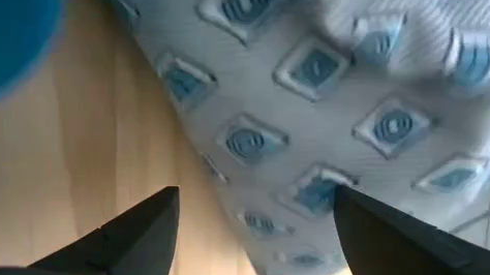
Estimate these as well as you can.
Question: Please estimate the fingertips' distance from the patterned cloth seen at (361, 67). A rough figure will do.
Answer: around 0.05 m

